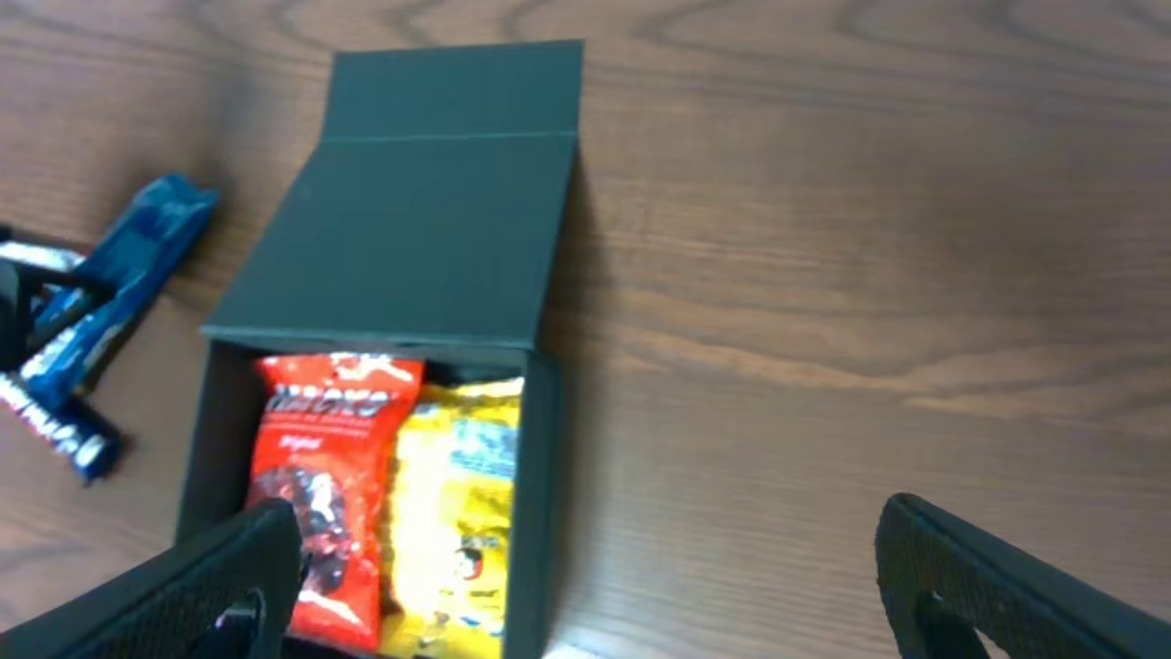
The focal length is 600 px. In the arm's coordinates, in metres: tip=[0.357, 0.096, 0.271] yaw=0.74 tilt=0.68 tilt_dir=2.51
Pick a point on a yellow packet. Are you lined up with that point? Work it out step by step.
Yellow packet: at (445, 540)
Going straight down, the gripper lands at: (654, 488)
Error right in the picture ≈ -0.116 m
Error up in the picture ≈ -0.029 m
Picture right, in the arm's axes = (cos(yaw), sin(yaw)) = (cos(0.74), sin(0.74)) = (0.738, 0.674)
Picture up, in the arm's axes = (-sin(yaw), cos(yaw)) = (-0.674, 0.738)
Move = error right × picture right + error up × picture up = -0.116 × (0.738, 0.674) + (-0.029) × (-0.674, 0.738) = (-0.066, -0.100) m
Goal = tip + move = (0.357, 0.096) + (-0.066, -0.100) = (0.291, -0.004) m
Distance to move = √((-0.066)² + (-0.100)²) = 0.120 m
Lined up (within 0.02 m)? 0.120 ≥ 0.02, so no
